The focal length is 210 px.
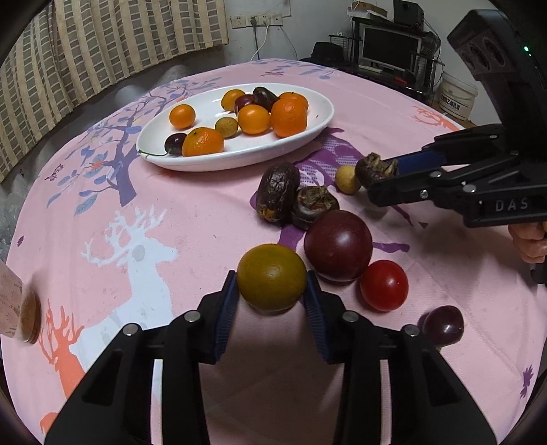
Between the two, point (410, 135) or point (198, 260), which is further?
point (410, 135)

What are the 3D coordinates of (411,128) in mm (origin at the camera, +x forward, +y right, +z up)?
(247, 219, 150)

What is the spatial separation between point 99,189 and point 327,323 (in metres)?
0.30

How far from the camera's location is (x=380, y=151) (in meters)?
0.21

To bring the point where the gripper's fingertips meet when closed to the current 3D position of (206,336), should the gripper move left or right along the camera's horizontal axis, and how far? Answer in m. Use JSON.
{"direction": "left", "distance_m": 0.024}

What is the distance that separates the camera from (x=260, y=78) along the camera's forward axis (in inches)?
17.32

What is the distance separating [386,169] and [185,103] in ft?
1.06

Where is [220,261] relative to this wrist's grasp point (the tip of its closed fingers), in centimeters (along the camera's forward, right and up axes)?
(1.0, -3.4, 1.0)

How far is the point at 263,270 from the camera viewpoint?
0.324 feet

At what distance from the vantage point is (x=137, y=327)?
0.06 m

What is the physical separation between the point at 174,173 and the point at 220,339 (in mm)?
182

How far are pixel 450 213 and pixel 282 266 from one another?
0.578 ft

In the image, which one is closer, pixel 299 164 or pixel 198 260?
pixel 198 260

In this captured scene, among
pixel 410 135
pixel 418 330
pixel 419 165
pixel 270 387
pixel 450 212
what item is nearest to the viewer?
pixel 418 330

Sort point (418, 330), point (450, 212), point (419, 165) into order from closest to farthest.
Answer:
point (418, 330), point (419, 165), point (450, 212)

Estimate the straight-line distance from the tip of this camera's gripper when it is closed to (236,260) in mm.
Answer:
28

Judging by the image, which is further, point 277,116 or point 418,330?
point 277,116

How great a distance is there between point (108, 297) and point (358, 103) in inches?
16.77

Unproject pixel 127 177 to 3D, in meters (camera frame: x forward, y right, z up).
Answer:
(0.213, -0.179, 0.059)

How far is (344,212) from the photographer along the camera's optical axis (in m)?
0.12

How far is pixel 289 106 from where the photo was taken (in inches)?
7.53

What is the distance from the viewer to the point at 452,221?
142 millimetres

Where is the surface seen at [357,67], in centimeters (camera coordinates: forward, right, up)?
(87.3, 49.4, 90.0)

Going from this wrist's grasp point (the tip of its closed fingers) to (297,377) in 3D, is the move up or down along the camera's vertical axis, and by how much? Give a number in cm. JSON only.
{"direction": "down", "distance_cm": 4.7}

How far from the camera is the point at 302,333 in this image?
10.8 centimetres

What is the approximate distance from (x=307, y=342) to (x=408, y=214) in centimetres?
13.3

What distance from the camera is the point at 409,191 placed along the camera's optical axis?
0.331 ft
